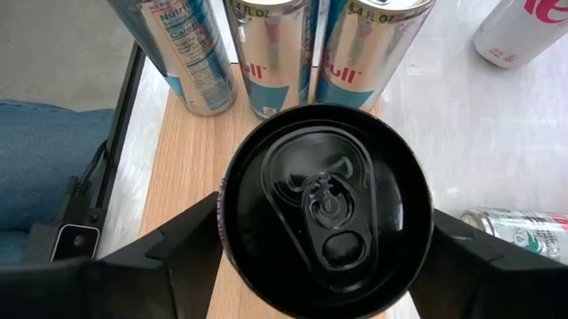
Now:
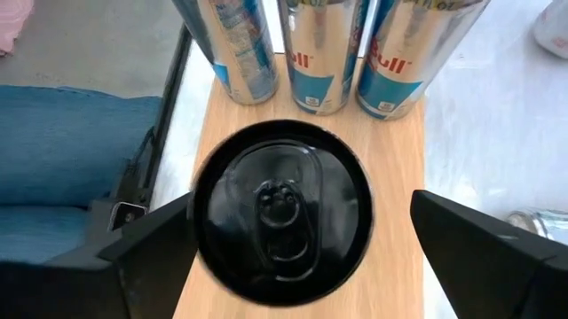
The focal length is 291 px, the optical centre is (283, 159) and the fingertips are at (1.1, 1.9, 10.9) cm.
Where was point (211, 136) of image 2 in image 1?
[168, 149]
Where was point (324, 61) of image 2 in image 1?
[278, 72]
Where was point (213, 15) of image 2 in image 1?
[158, 25]
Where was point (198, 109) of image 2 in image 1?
[154, 121]
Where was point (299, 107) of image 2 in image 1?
[257, 117]
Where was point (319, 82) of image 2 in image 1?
[274, 93]
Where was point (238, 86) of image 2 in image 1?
[193, 97]
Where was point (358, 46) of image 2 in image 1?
[311, 56]
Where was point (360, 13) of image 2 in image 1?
[309, 24]
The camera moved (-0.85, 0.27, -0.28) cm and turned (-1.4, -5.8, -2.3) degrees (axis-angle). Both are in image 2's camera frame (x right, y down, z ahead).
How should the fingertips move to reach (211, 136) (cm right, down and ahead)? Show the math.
In image 1: (168, 149)
Lens distortion: small
Corrected for the turn = (168, 149) rotated by (1.4, 5.8, 2.3) degrees = (201, 138)
Shift in x = 201 − 211 = -10 px
Pixels from centre = 201 − 283 = -82 px
Depth = (focal length × move right − pixels from centre × move ahead) ÷ shift = (291 × (-0.85) − (-82) × (-0.28)) ÷ (-10) = (-247.35 − 22.96) ÷ (-10) = -270.31 ÷ (-10) = 27.0 cm
Right of the camera = (x − centre x) × depth ÷ focal length = (211 − 283) × 27.0 ÷ 291 = -6.7 cm
Down from the camera = (y − centre y) × depth ÷ focal length = (136 − 159) × 27.0 ÷ 291 = -2.1 cm
Offset = (right, down, depth) − fingertips = (-6.7, -2.1, 27.0) − (1.1, 1.9, 10.9) = (-7.8, -4.0, 16.1) cm
If I closed now, would that point be between the fingertips? no
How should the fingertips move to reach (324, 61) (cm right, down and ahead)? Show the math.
In image 1: (278, 72)
Lens distortion: small
Corrected for the turn = (278, 72) rotated by (1.4, 5.8, 2.3) degrees = (311, 64)
Shift in x = 311 − 324 = -13 px
Pixels from centre = 311 − 283 = 28 px
Depth = (focal length × move right − pixels from centre × move ahead) ÷ shift = (291 × (-0.85) − 28 × (-0.28)) ÷ (-13) = (-247.35 − (-7.84)) ÷ (-13) = -239.51 ÷ (-13) = 18.4 cm
Right of the camera = (x − centre x) × depth ÷ focal length = (324 − 283) × 18.4 ÷ 291 = 2.6 cm
Down from the camera = (y − centre y) × depth ÷ focal length = (61 − 159) × 18.4 ÷ 291 = -6.2 cm
Offset = (right, down, depth) − fingertips = (2.6, -6.2, 18.4) − (1.1, 1.9, 10.9) = (1.5, -8.1, 7.5) cm
If I closed now, would that point be between the fingertips? no
